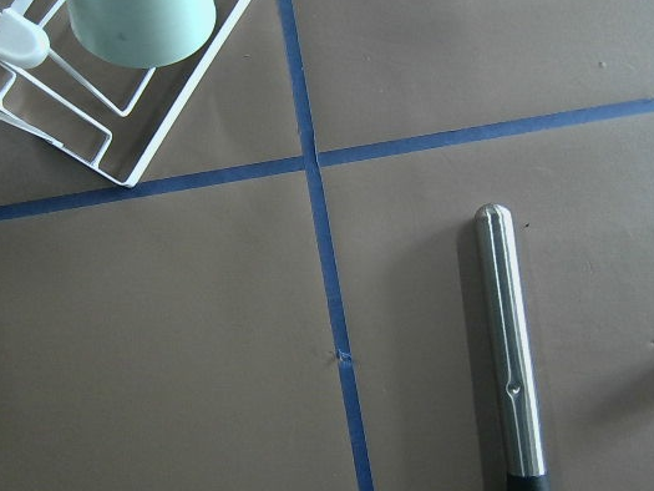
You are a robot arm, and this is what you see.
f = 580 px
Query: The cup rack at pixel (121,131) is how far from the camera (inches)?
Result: roughly 15.3 in
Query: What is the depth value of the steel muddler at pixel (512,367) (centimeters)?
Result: roughly 36.6 cm
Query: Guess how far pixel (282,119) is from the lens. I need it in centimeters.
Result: roughly 39.1 cm
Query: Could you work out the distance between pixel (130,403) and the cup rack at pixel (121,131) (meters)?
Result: roughly 0.181 m
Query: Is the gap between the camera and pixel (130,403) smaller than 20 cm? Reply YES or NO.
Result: NO
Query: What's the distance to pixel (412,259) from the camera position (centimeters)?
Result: roughly 38.7 cm
